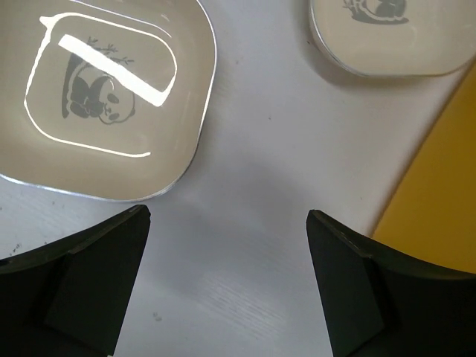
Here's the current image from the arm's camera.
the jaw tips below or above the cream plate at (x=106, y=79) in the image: below
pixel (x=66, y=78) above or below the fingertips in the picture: above
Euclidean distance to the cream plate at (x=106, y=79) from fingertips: 13.5 cm
